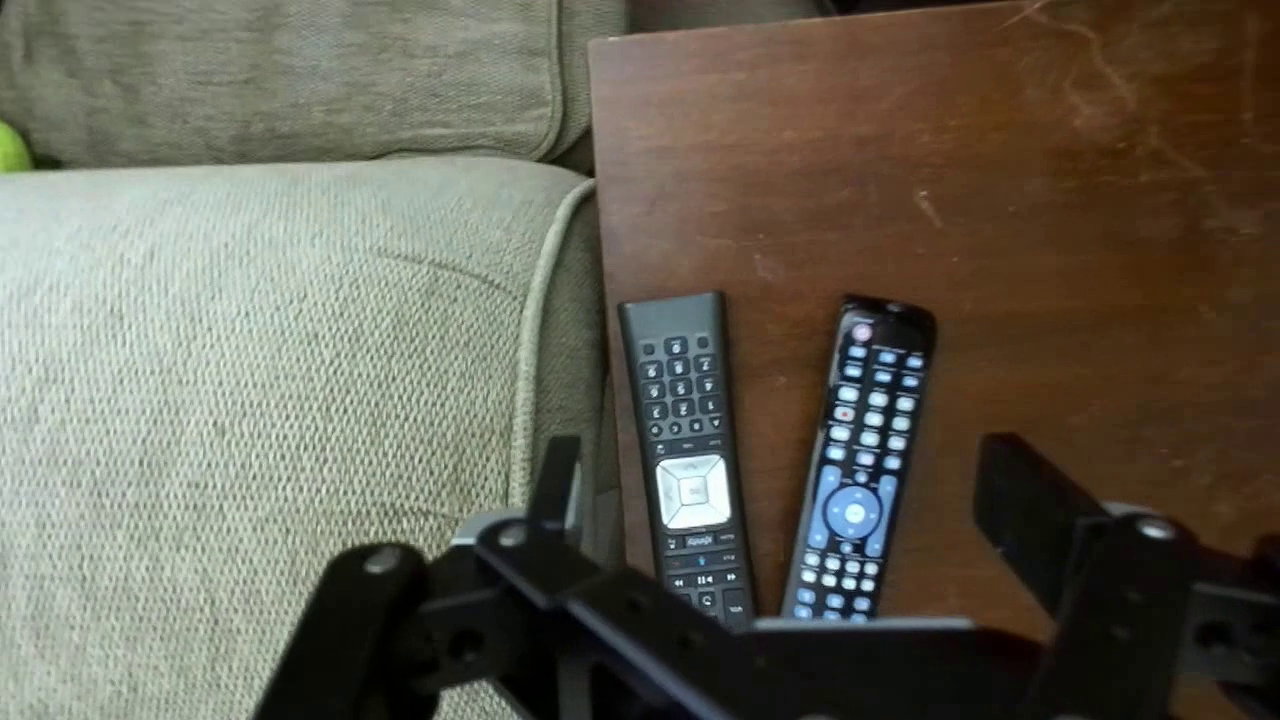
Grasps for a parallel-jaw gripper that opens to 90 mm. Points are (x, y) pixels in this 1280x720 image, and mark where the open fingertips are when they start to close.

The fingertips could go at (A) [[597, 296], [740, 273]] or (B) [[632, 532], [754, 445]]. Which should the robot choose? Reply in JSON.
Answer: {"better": "B", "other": "off_balance"}

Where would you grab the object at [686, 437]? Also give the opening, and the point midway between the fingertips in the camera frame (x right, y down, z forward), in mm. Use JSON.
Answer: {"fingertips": [[621, 485], [762, 469]], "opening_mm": 72, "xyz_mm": [24, 57, 375]}

